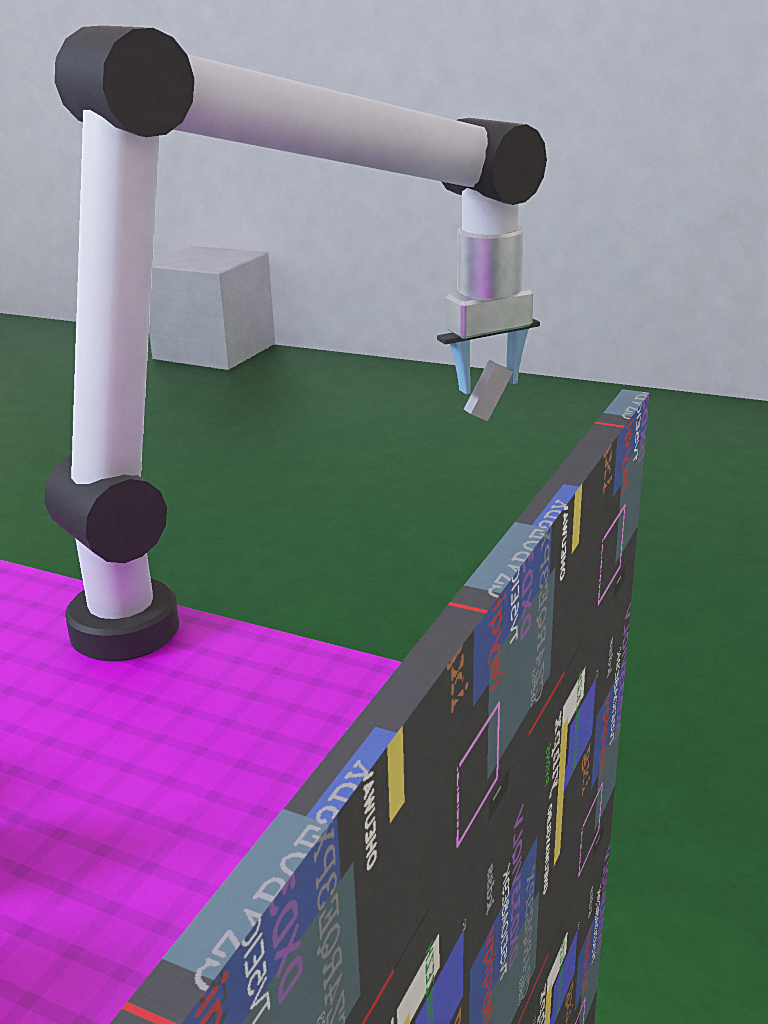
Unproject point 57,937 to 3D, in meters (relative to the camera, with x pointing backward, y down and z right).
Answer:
(-0.719, 0.281, -0.216)

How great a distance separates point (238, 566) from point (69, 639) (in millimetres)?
1441

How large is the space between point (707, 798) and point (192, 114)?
1350mm

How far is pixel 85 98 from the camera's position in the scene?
847 mm

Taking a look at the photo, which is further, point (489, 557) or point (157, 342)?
point (157, 342)

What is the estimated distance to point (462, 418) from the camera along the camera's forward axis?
10.612 feet

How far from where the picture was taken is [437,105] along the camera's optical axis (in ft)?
10.88

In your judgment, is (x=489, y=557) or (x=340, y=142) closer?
(x=489, y=557)

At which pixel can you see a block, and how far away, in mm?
[488,390], 1251 mm

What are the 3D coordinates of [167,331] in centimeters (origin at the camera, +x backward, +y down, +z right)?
(-371.9, -61.7, -74.0)

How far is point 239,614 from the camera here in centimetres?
228.8

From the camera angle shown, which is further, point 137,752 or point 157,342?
point 157,342

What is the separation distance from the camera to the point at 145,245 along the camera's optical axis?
0.90 m

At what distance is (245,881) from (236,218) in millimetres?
3601

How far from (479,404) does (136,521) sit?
458mm

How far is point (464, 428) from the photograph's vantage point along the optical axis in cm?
316.5

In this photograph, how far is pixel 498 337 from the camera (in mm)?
3559

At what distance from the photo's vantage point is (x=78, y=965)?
2.292 ft
